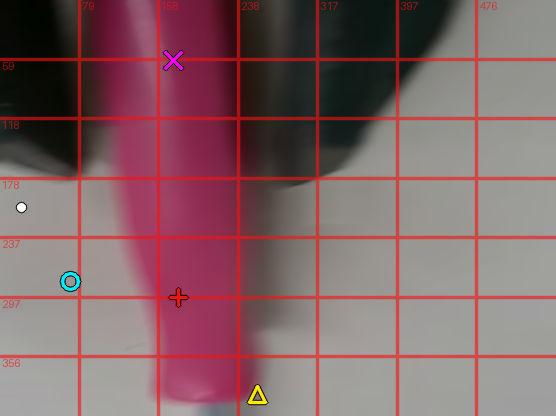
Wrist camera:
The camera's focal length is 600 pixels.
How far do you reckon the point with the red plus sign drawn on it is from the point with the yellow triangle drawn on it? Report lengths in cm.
3.6 cm
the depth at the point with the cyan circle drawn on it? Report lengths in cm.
11.1 cm
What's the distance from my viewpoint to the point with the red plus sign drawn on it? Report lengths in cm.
10.0 cm
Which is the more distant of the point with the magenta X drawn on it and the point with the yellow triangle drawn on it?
the point with the yellow triangle drawn on it
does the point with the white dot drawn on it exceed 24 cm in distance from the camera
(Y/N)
N
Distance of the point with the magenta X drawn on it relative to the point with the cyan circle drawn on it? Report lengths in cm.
5.4 cm
